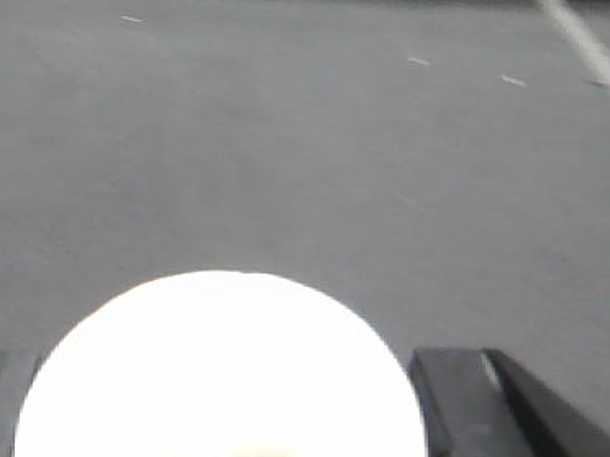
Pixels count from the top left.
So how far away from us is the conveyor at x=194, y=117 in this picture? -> I'd say 29.4 inches.
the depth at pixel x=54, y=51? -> Depth: 31.7 inches.
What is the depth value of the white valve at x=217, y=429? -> It's roughly 5.0 inches from the lens.
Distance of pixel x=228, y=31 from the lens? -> I'd estimate 34.9 inches.
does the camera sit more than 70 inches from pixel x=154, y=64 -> no
